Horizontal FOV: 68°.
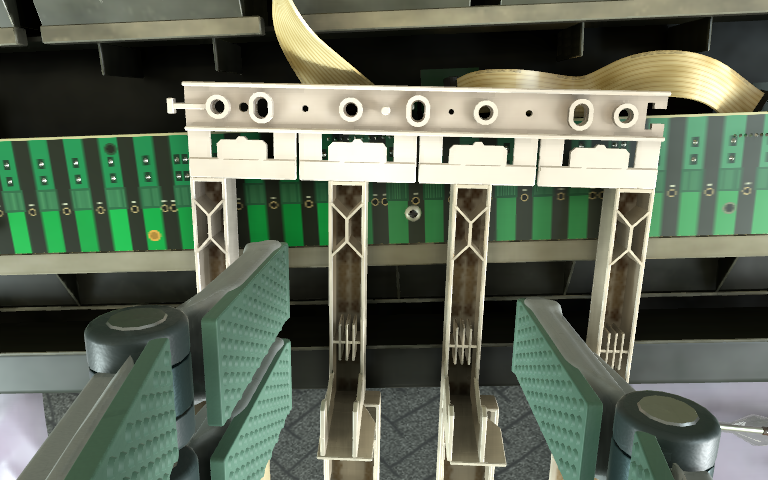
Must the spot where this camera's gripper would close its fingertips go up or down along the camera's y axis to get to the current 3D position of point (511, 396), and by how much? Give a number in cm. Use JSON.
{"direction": "down", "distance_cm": 4.1}

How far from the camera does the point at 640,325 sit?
0.796 ft

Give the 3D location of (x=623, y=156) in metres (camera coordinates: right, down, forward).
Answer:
(0.083, -0.029, 0.198)

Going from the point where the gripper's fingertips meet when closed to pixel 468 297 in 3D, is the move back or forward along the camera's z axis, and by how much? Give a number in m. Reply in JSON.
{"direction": "forward", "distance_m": 0.051}

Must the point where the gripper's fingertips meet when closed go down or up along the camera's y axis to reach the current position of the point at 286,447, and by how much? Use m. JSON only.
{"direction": "down", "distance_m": 0.071}

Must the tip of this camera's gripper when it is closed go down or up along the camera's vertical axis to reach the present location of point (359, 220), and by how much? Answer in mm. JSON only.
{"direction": "up", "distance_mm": 43}

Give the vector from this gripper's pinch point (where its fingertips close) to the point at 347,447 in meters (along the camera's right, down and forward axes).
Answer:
(-0.018, 0.038, 0.033)

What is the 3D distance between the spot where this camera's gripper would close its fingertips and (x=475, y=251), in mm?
55

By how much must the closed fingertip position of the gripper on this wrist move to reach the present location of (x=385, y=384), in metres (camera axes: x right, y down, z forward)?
(-0.005, 0.026, 0.073)

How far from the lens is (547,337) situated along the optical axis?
0.517 ft

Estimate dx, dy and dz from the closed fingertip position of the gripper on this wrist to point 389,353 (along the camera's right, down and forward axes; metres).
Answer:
(-0.003, 0.012, 0.068)

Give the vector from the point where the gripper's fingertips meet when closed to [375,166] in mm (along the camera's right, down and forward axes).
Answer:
(-8, -62, 29)

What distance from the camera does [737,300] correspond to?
0.847 feet

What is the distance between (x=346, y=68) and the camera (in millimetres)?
194

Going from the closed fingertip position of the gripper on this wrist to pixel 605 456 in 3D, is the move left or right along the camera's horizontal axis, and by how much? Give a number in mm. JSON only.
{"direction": "right", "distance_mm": 47}

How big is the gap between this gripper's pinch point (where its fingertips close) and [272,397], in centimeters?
4.1

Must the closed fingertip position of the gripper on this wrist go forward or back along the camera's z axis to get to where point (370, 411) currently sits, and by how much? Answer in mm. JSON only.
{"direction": "forward", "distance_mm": 65}

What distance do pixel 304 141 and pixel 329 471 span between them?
0.135 meters
